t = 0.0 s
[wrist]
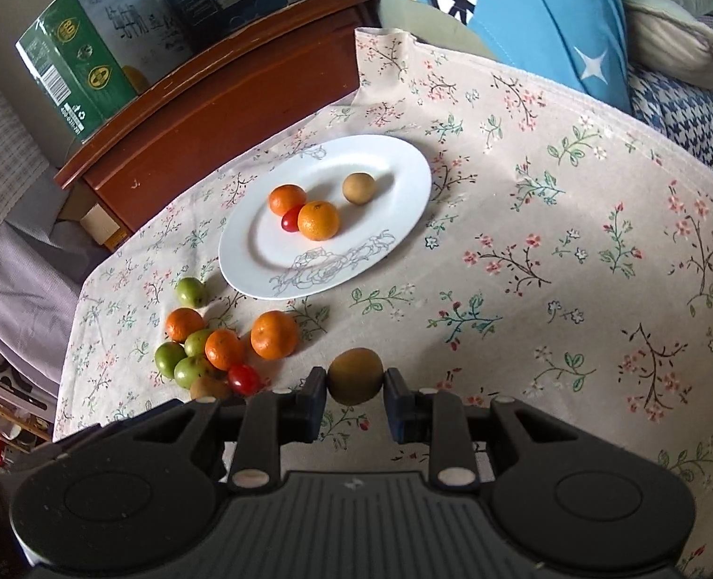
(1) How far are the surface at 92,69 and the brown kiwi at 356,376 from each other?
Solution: 0.453 meters
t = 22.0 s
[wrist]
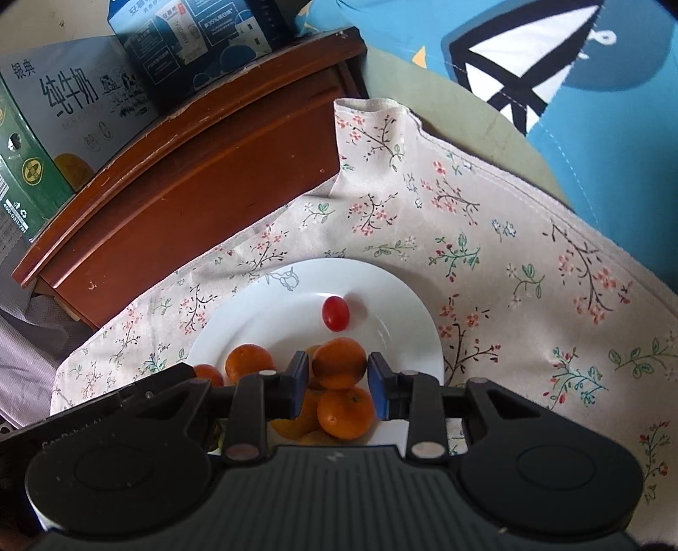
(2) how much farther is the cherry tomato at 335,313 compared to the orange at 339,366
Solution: 0.089 meters
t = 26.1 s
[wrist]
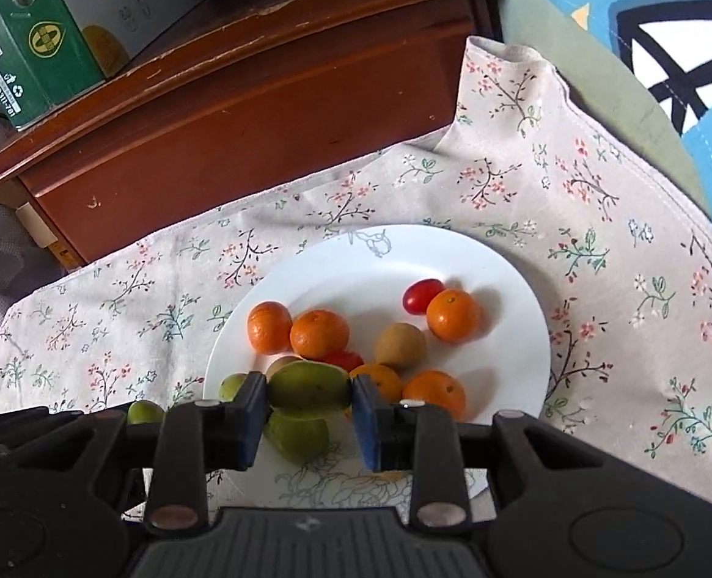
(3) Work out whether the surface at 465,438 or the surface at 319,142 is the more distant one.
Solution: The surface at 319,142
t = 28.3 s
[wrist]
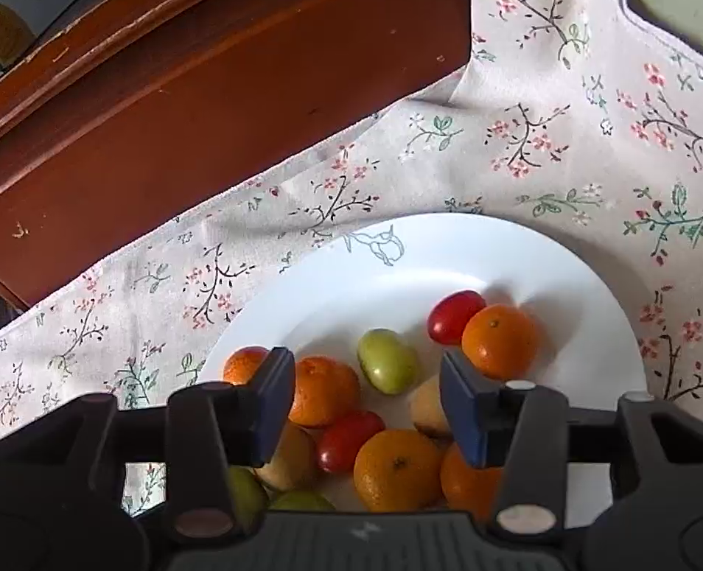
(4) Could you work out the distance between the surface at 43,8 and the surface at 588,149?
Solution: 0.355 meters
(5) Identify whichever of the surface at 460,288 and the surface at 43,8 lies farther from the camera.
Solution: The surface at 43,8
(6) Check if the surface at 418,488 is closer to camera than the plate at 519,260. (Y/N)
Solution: Y
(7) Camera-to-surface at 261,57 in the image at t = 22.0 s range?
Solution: 0.361 meters
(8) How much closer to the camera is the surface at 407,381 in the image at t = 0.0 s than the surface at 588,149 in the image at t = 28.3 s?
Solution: 0.073 meters
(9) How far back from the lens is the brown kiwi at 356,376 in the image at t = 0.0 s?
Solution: 0.137 meters
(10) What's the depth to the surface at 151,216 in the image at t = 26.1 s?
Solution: 0.395 meters
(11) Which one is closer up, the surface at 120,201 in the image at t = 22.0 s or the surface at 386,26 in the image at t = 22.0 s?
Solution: The surface at 386,26 in the image at t = 22.0 s
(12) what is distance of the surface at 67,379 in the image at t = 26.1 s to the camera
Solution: 0.331 meters
